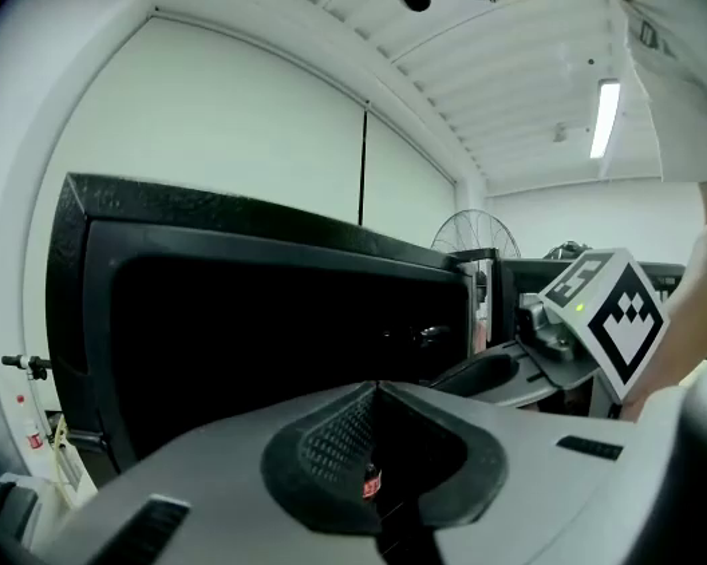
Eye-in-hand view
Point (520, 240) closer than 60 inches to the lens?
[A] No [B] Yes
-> [A]
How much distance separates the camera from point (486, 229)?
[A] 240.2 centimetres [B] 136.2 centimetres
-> [A]
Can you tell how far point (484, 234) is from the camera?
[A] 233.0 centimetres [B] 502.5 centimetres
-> [A]
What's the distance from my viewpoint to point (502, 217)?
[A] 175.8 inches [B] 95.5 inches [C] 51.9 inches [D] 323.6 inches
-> [B]
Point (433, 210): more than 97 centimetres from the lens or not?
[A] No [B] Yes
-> [B]
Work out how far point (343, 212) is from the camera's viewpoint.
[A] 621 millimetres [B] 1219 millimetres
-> [B]
